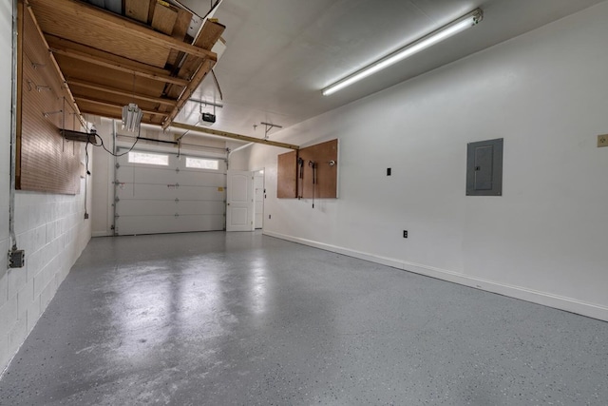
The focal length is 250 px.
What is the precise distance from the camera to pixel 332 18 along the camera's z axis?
104 inches

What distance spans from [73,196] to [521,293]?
5926 mm

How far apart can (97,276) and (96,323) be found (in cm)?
159

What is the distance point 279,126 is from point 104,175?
4.96 m

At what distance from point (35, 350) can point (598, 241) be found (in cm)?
467

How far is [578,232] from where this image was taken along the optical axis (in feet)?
8.14

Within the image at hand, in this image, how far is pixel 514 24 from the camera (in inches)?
105

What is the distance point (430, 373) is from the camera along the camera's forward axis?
5.08ft

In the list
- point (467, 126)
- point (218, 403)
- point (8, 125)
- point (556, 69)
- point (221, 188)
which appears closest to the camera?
point (218, 403)

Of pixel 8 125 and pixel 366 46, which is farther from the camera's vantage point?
pixel 366 46

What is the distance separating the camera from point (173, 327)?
2.04 m

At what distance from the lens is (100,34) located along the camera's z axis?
220 centimetres

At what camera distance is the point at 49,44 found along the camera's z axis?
91.2 inches

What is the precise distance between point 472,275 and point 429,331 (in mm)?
1593

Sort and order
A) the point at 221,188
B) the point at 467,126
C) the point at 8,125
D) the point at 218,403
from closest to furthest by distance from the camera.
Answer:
1. the point at 218,403
2. the point at 8,125
3. the point at 467,126
4. the point at 221,188

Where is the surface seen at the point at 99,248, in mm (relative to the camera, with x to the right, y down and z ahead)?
(-4174, 930, 5129)

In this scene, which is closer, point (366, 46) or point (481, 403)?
point (481, 403)

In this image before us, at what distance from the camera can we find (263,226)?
793 centimetres

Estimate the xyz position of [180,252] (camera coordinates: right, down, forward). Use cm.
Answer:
(-244, 97, 496)

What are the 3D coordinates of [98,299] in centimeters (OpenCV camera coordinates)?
(-207, 98, 253)

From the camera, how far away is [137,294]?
2.71 meters

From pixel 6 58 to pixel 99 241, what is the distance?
5.72 m

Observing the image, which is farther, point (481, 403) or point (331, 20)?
point (331, 20)
